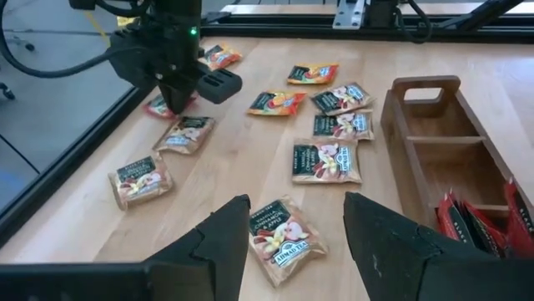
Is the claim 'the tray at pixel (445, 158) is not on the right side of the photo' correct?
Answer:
no
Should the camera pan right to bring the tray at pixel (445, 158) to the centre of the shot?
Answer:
yes
